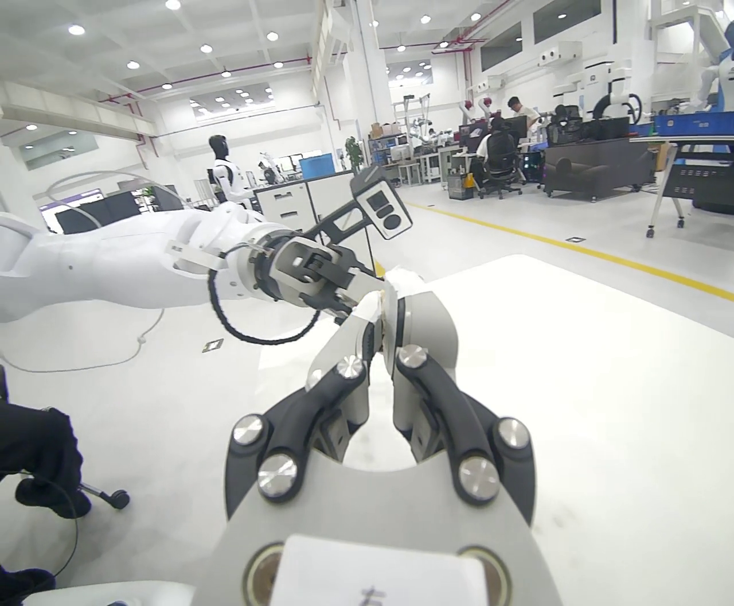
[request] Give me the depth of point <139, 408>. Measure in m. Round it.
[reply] 1.6
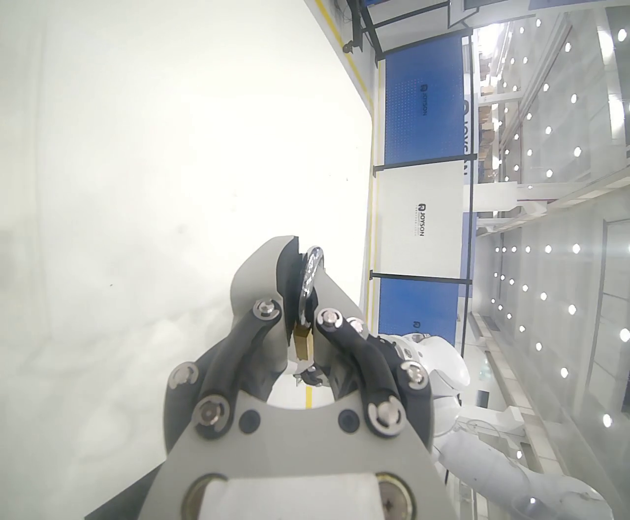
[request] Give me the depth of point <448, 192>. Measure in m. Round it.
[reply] 2.7
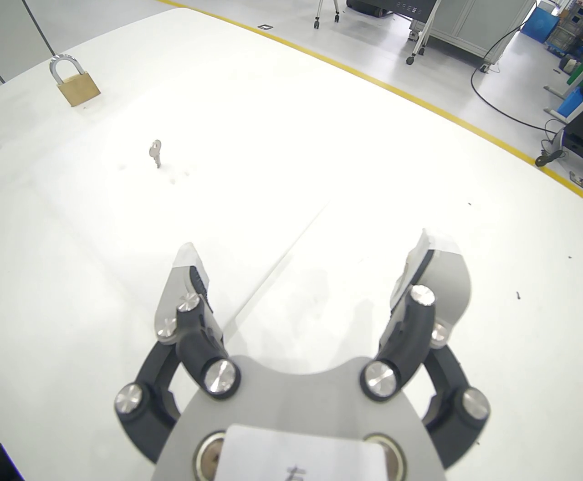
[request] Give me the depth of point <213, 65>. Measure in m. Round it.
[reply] 0.4
